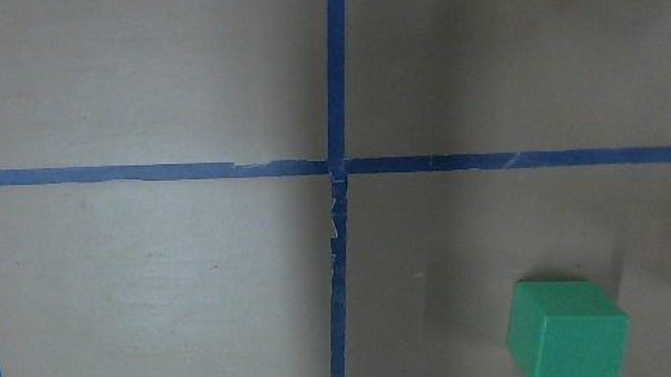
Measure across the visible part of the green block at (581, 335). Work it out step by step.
Actual span: about 6.8 cm
Opposite edges: (509, 335), (626, 335)
Apparent span = 626 - 509 = 117 px
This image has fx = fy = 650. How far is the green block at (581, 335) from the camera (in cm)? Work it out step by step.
Distance from the camera = focal length * actual span / apparent span = 650 * 6.8 / 117 = 37.8 cm
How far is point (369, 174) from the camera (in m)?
0.396
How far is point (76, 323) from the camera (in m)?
0.441
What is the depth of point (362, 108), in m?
0.382
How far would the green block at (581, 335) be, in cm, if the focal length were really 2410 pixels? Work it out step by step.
Distance from the camera = focal length * actual span / apparent span = 2410 * 6.8 / 117 = 140.1 cm
